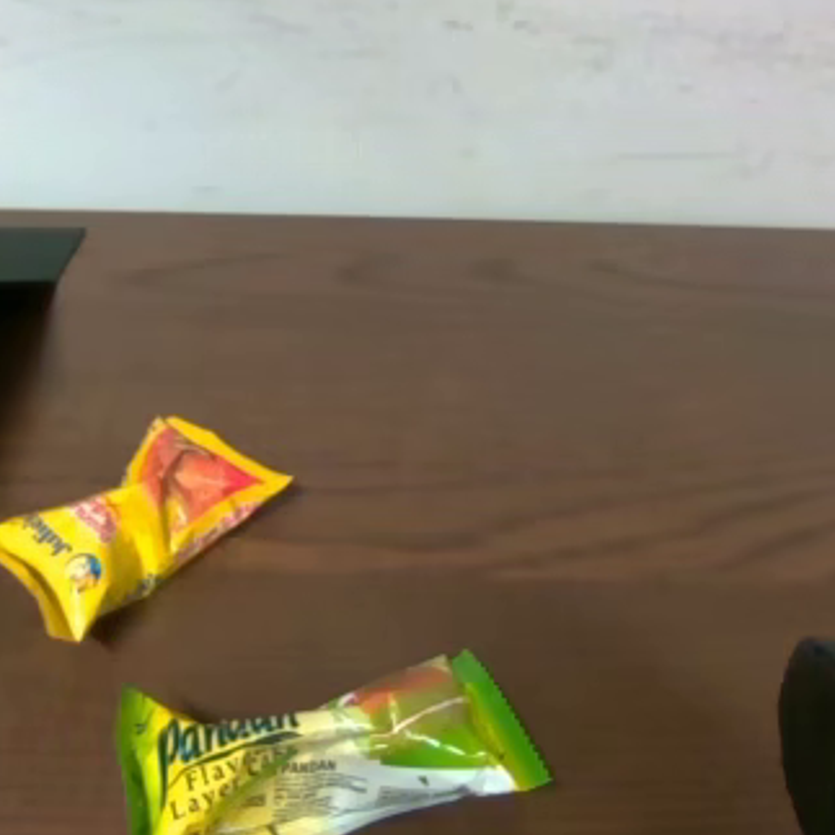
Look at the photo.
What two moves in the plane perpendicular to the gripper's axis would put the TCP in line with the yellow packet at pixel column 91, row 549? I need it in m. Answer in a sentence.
The alignment correction needed for the yellow packet at pixel column 91, row 549 in the gripper's own frame is 0.094 metres to the left and 0.096 metres down.
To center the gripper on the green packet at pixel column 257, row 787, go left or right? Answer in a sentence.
Aligning the TCP with the green packet at pixel column 257, row 787 requires a shift to the left.
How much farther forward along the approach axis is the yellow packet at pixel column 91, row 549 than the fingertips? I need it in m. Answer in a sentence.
Ignoring sideways offset, the yellow packet at pixel column 91, row 549 is ahead of the fingertips along the gripper's pointing direction by 0.169 metres.
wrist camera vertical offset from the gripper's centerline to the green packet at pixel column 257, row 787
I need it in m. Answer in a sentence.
The tool-frame vertical offset from the gripper line to the green packet at pixel column 257, row 787 comes out to 0.122 metres down.
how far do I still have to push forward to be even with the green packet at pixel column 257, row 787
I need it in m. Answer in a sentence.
The remaining forward travel before the fingers are even with the green packet at pixel column 257, row 787 is 0.094 metres.
